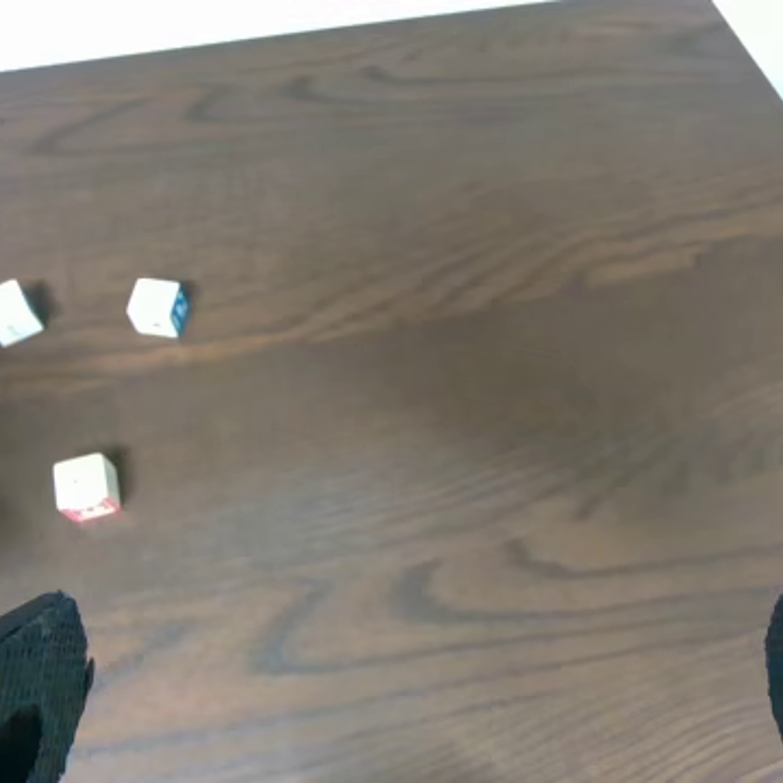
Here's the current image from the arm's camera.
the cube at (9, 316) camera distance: 493 mm
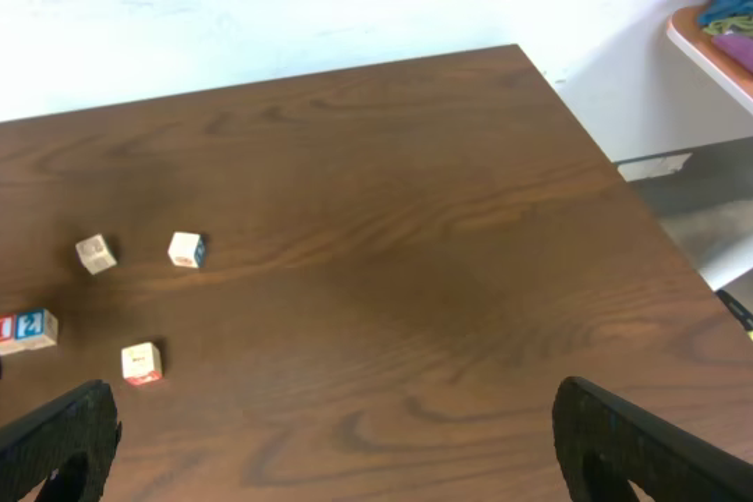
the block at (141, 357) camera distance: 455 mm
